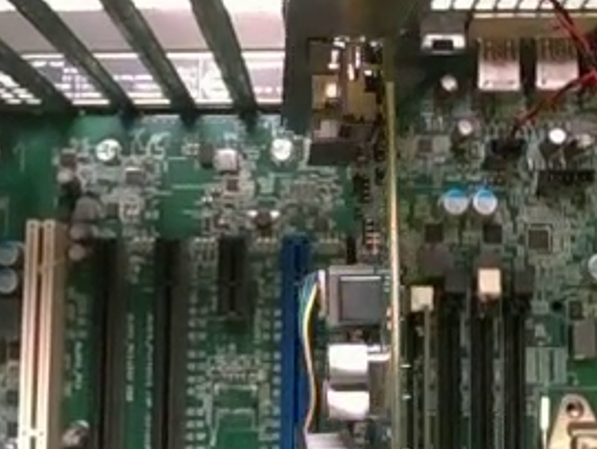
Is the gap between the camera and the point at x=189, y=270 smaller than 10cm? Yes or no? no
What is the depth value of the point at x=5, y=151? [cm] 29.3cm
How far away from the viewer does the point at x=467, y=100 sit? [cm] 28.9cm
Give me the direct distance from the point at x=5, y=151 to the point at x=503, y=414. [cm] 18.6cm
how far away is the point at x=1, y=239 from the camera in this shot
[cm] 28.9cm
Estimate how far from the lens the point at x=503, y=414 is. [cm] 27.6cm
